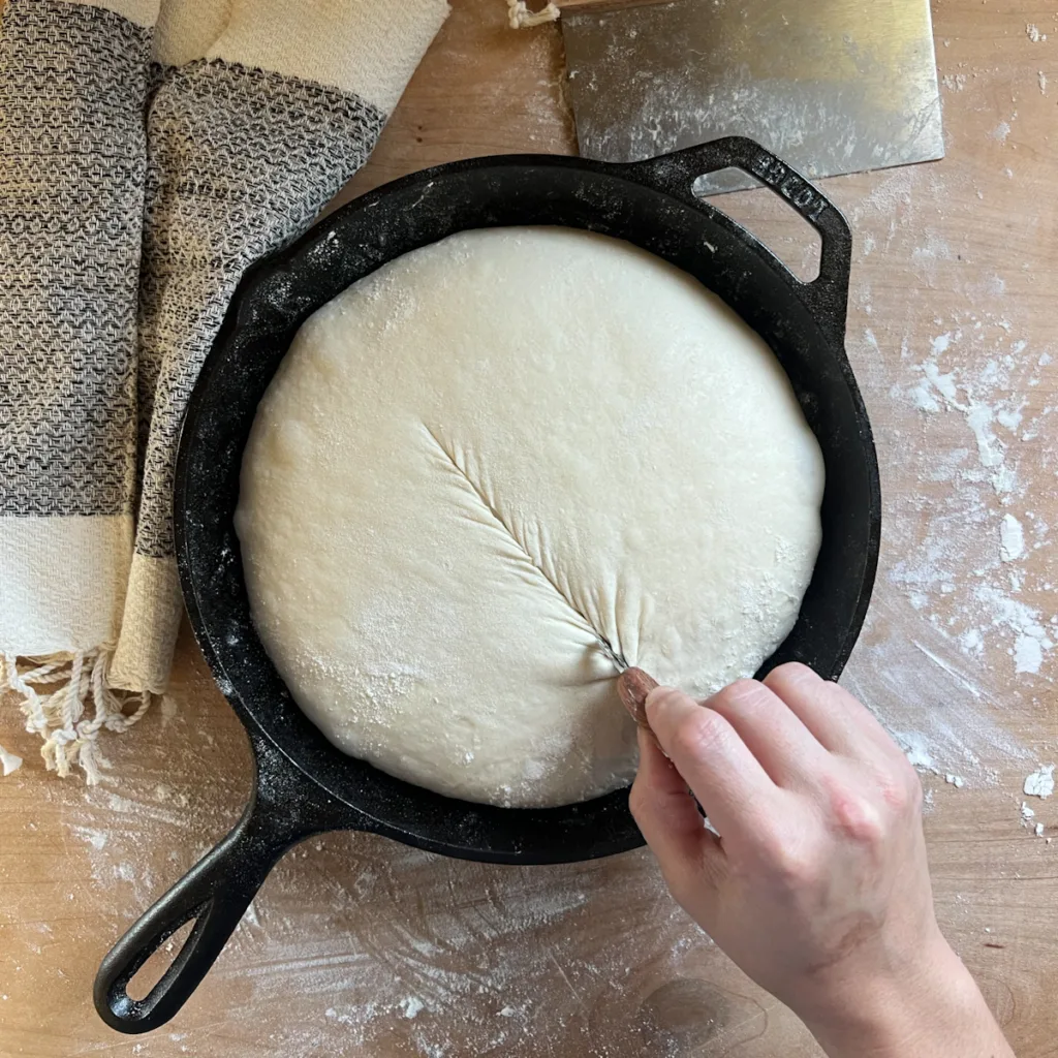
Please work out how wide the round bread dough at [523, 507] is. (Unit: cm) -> 24.8 centimeters
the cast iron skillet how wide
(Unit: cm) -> 30.1 centimeters
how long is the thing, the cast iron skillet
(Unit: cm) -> 46.3 centimeters
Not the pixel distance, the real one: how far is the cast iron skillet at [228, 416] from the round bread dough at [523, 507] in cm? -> 13.5 centimeters
